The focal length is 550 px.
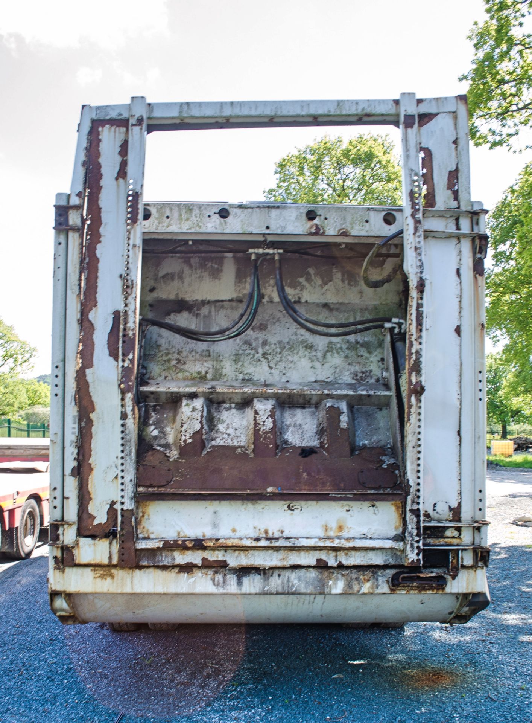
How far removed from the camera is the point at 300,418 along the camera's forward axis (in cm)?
297

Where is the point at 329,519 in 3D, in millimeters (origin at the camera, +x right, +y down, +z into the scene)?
(302, 746, 2592)

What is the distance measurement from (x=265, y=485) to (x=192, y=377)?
0.81m

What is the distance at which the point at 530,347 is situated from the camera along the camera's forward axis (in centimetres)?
1103

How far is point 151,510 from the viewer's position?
8.47 feet

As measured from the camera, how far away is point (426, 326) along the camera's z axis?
2658 millimetres

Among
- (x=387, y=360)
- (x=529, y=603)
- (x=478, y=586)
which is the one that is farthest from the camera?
(x=529, y=603)

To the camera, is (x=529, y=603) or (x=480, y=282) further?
(x=529, y=603)

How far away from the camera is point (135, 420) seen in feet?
8.48

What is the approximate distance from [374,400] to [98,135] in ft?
6.49

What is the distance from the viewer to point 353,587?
2514mm

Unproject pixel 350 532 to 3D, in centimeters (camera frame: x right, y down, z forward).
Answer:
(40, 81, 258)

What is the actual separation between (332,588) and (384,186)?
2217cm

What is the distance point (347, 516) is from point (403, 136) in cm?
188

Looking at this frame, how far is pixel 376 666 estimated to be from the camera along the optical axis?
124 inches

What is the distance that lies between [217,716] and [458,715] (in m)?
1.15

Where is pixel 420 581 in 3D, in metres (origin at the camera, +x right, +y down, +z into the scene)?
(0.71, 1.01, 2.50)

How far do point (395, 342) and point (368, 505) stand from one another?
37.3 inches

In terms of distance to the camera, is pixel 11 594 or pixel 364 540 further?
pixel 11 594

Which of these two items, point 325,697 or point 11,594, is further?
point 11,594

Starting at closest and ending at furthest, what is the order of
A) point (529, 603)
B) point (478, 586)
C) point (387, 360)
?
point (478, 586) < point (387, 360) < point (529, 603)

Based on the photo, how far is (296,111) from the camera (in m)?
2.73

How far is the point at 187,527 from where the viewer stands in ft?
8.41
